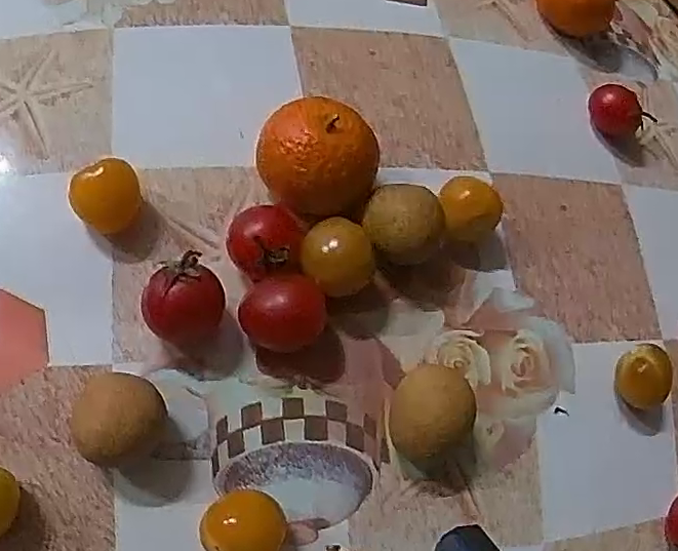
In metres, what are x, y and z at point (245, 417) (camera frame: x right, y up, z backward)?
(-0.026, -0.040, -0.173)

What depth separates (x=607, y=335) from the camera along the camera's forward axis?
21.5 cm

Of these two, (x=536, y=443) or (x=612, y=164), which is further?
(x=612, y=164)

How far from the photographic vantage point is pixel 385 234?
185mm

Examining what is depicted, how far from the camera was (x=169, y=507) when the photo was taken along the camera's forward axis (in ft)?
0.52

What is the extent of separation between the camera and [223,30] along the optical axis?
222 mm

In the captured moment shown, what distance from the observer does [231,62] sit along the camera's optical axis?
21.7cm

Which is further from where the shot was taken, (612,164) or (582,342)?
(612,164)

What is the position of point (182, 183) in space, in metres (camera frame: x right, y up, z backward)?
(-0.049, 0.030, -0.194)

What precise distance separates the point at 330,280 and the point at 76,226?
0.08 meters

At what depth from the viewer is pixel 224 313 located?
182 millimetres

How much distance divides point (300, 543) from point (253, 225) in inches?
3.53

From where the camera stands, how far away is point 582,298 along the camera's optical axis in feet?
0.71

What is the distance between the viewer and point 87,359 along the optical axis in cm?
16.8

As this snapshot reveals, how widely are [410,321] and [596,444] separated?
3.10 inches

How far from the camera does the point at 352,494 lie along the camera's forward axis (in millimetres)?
173

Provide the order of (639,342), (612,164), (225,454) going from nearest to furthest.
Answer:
1. (225,454)
2. (639,342)
3. (612,164)

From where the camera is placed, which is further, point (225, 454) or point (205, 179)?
point (205, 179)

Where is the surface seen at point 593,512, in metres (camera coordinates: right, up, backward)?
(0.090, -0.074, -0.190)

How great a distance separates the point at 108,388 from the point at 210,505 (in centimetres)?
4.4

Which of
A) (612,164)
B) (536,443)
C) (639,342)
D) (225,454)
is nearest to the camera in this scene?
(225,454)

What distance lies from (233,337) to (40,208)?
0.07m

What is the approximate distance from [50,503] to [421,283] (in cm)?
13.0
